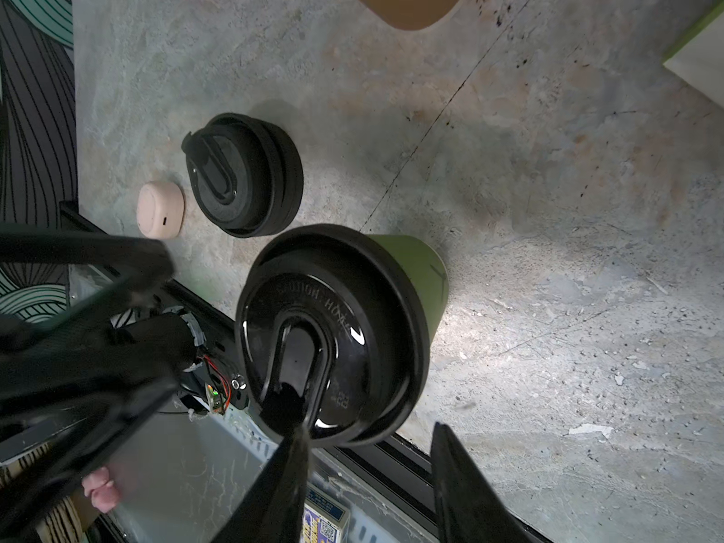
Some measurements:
further back: the pink case @ (159, 209) or the black sip lid @ (330, 338)	pink case
further back: pixel (698, 334) or pixel (347, 417)	pixel (698, 334)
further back: pixel (417, 414) or pixel (113, 124)	pixel (113, 124)
further back: pixel (374, 415) or pixel (24, 206)	pixel (24, 206)
distance camera to pixel (551, 443) (millimeters)	195
